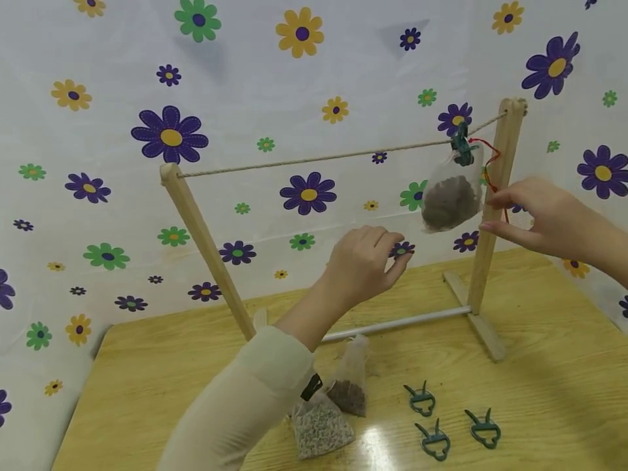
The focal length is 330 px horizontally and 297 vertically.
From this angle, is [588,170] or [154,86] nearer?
[154,86]

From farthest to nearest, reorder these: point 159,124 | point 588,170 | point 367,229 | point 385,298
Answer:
1. point 385,298
2. point 588,170
3. point 159,124
4. point 367,229

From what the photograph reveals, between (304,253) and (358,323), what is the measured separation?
191 mm

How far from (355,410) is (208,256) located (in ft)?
1.191

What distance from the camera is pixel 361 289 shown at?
1.216 feet

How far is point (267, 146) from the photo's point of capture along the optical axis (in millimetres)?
517

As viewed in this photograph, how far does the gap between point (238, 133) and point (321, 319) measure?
324 mm

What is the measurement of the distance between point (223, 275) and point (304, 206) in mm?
222

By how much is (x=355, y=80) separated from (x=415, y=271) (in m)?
0.463

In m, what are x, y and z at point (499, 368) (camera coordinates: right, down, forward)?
(0.315, 0.251, 0.555)

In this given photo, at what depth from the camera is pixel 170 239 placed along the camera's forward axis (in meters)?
0.614

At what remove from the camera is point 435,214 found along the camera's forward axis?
1.409 ft

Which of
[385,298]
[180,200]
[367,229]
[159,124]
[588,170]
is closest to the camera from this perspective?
[180,200]

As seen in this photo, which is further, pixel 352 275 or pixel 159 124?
pixel 159 124

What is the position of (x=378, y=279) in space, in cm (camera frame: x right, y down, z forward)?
(7.3, 5.5, 37.7)

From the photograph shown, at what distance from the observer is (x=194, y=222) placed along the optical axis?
37.3cm

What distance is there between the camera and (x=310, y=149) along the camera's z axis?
0.530m

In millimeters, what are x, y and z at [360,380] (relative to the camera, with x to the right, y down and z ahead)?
(78, 271, 561)

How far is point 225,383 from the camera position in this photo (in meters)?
0.304

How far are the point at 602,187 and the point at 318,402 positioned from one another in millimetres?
600

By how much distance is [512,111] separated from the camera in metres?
0.345

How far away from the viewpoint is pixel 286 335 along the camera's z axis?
13.54 inches

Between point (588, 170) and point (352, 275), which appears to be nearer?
point (352, 275)
